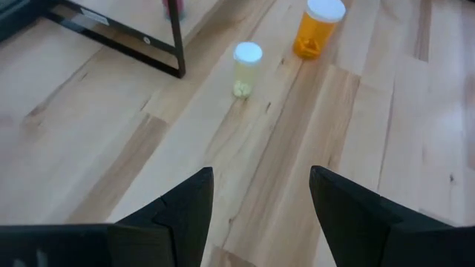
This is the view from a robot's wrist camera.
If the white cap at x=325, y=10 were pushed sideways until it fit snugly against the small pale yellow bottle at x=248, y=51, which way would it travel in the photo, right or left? left
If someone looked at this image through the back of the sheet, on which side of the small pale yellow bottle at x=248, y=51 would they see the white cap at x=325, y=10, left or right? left
